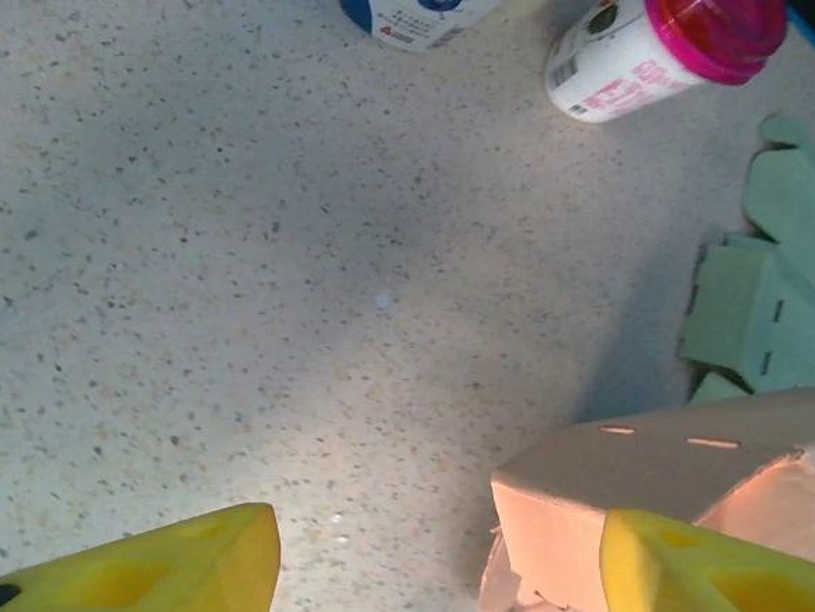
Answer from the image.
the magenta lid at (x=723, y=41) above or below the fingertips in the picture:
above
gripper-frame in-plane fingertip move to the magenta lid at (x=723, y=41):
right 14.2 cm / up 8.1 cm
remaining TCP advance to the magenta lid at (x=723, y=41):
24.7 cm
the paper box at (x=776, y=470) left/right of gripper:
right
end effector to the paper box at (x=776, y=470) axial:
4.4 cm
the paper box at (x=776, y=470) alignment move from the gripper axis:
right 8.8 cm / down 2.3 cm
